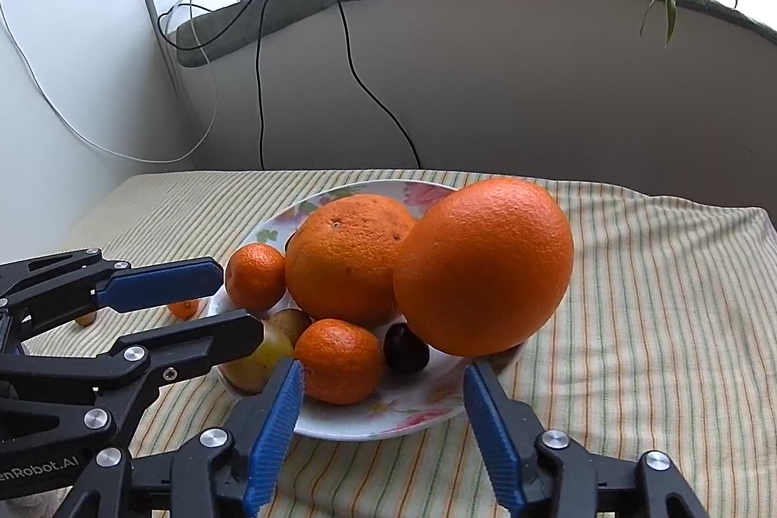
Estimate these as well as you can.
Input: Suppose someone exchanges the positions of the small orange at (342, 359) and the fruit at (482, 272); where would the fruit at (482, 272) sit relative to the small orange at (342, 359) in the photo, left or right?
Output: Left
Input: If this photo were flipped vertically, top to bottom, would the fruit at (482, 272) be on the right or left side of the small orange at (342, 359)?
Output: Right
